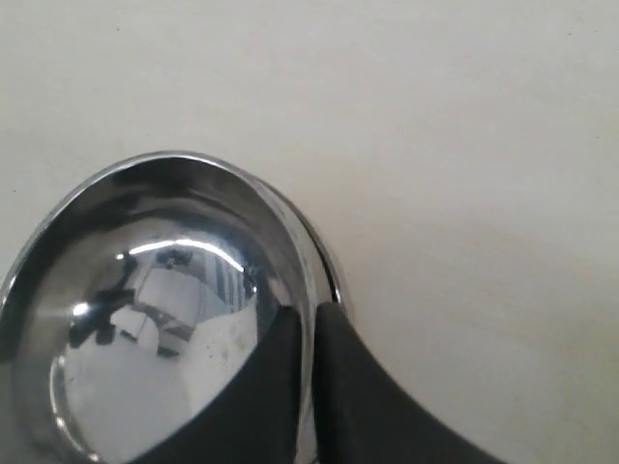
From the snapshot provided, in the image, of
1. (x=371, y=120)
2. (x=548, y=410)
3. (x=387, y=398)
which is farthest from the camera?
(x=371, y=120)

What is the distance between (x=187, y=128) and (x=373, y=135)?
0.351 feet

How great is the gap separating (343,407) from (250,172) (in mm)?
195

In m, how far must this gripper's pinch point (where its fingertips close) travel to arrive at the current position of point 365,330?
0.112

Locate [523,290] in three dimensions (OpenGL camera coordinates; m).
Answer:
(0.095, -0.035, -0.211)

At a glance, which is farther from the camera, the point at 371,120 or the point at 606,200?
the point at 371,120

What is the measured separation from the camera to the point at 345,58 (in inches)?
10.23

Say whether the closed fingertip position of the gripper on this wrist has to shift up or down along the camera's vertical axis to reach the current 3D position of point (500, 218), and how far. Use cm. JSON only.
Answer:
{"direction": "up", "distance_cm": 2.9}

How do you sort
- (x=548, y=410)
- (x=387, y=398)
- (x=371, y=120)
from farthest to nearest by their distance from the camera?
(x=371, y=120) > (x=548, y=410) > (x=387, y=398)

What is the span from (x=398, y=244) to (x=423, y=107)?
71mm

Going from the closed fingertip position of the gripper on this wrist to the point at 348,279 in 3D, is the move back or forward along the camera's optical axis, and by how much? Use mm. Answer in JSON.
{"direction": "forward", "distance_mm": 113}

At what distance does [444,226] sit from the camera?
0.742 ft

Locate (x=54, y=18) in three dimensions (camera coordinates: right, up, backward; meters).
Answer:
(-0.168, 0.128, -0.320)

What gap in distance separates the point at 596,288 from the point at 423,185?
0.085 meters

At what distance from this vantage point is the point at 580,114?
0.221 m

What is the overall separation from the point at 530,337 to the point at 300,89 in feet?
0.547

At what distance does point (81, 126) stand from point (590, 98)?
0.277 metres

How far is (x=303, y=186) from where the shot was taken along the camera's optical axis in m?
0.249

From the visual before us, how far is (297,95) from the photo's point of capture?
0.262m

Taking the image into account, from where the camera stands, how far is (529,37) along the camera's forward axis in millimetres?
236

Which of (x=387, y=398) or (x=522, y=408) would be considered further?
(x=522, y=408)

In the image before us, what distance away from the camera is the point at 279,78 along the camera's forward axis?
267 mm

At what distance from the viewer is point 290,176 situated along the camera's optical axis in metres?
0.252

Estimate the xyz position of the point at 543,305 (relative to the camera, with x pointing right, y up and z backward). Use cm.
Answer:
(10.2, -4.1, -20.8)

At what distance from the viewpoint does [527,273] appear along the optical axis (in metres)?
0.212

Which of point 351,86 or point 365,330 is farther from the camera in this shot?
point 351,86

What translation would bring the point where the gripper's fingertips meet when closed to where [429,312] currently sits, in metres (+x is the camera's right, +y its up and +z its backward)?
(0.056, -0.014, -0.099)
